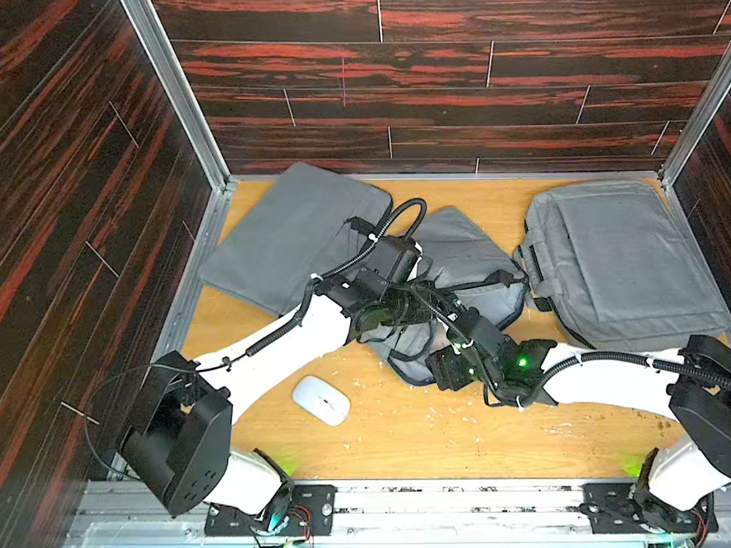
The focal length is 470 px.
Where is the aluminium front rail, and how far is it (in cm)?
(535, 511), 76.1 cm
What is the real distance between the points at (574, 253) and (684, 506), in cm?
48.7
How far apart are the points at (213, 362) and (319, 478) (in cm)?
43.5
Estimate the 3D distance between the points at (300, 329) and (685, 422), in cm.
40.4
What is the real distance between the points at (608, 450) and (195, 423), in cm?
69.5
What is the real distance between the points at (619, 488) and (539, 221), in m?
0.54
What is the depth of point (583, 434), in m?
0.82
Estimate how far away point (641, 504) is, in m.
0.68
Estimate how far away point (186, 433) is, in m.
0.42
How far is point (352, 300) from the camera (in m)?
0.60
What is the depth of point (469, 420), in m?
0.84
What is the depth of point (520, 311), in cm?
96.5
